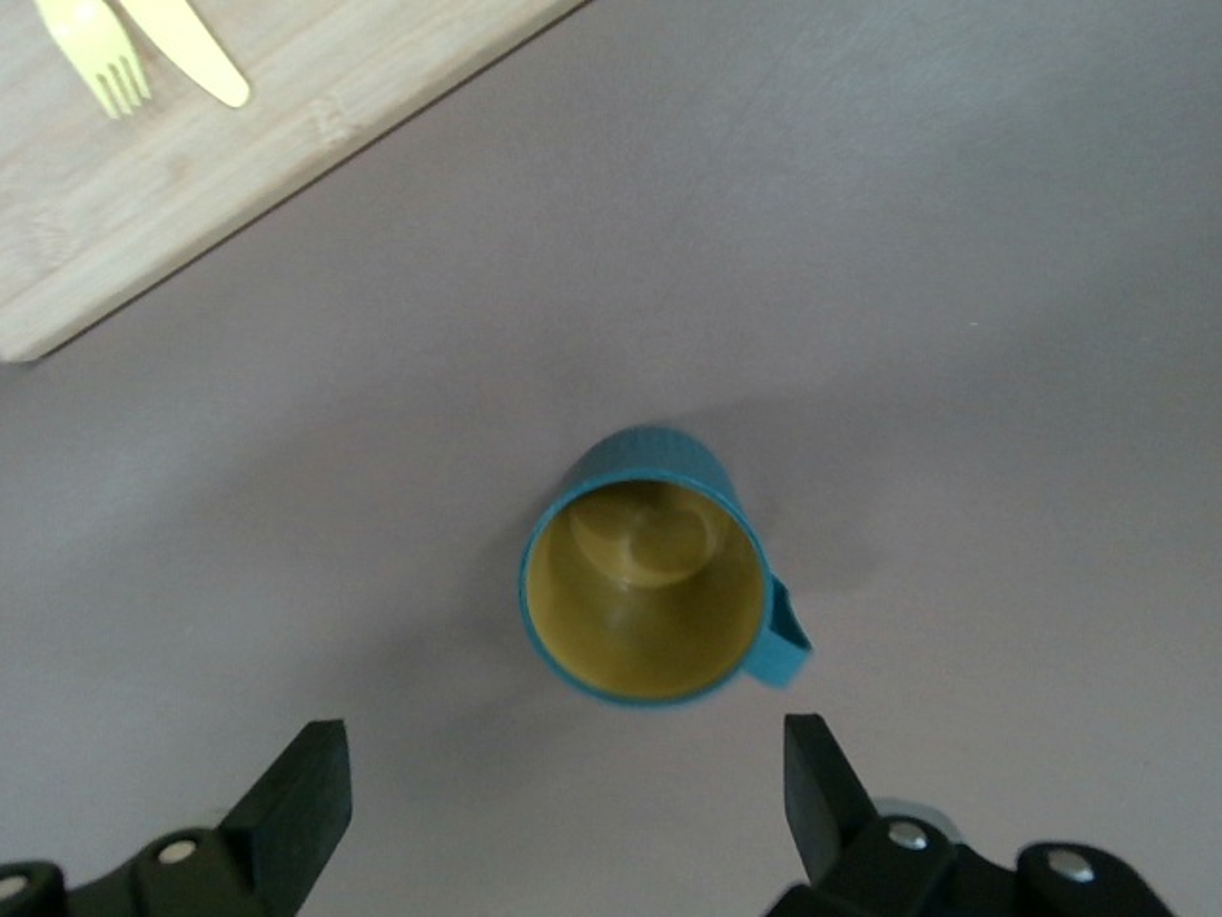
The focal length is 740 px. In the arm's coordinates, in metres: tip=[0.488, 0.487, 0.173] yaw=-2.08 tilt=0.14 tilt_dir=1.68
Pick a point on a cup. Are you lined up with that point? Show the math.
Cup: pixel (652, 597)
Where the gripper would land: (631, 522)
Error right in the image ≈ 0.009 m
Error up in the image ≈ -0.031 m
Image right, in the arm's axes = (cos(yaw), sin(yaw)) = (cos(-2.08), sin(-2.08)) = (-0.487, -0.873)
Image up, in the arm's axes = (-sin(yaw), cos(yaw)) = (0.873, -0.487)
Move = error right × image right + error up × image up = 0.009 × (-0.487, -0.873) + (-0.031) × (0.873, -0.487) = (-0.031, 0.007) m
Target = tip + move = (0.488, 0.487) + (-0.031, 0.007) = (0.457, 0.494) m
Length of the move = √((-0.031)² + 0.007²) = 0.032 m
Lined up (within 0.02 m)? 0.032 ≥ 0.02, so no
